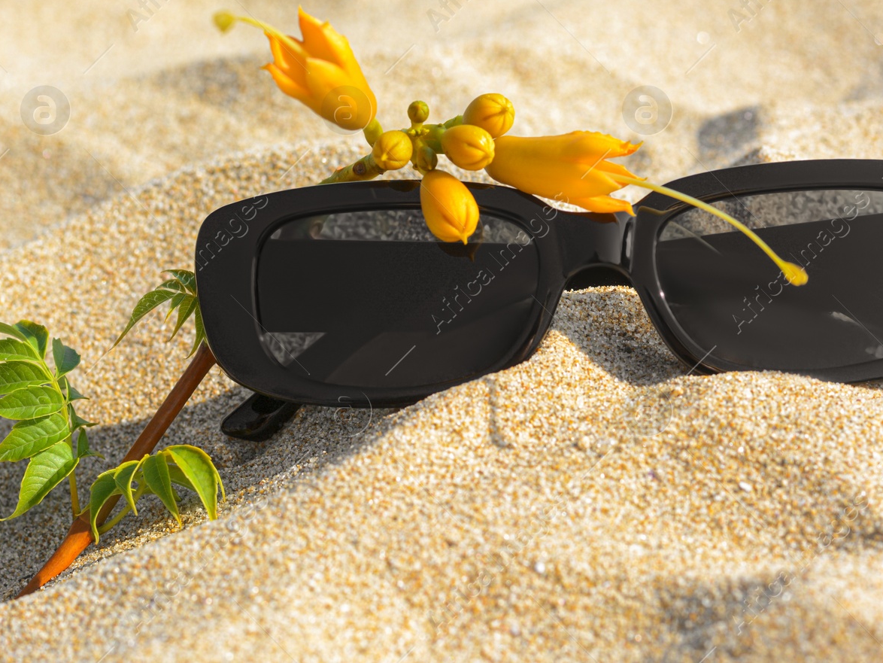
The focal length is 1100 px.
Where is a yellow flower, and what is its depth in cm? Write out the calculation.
Pixel: (596, 179)
Edge pixels: (495, 143), (805, 271)
Span in the image = sqrt((805 - 495)**2 + (271 - 143)**2) = 335 px
Actual span ~ 5.5 cm
Distance from the camera = focal length * actual span / span in the image = 1100 * 5.5 / 335 = 18.1 cm
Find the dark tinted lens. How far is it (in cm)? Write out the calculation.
Pixel: (394, 299)
Edge pixels: (259, 299), (533, 297)
Span in the image = sqrt((533 - 259)**2 + (299 - 297)**2) = 274 px
Actual span ~ 5.0 cm
Distance from the camera = focal length * actual span / span in the image = 1100 * 5.0 / 274 = 20.1 cm
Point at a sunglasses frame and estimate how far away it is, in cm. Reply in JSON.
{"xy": [605, 261], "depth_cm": 19.9}
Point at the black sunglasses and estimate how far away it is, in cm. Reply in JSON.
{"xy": [521, 256], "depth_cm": 20.1}
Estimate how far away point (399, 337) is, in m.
0.203
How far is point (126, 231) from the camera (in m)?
0.254
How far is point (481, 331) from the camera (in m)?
0.201
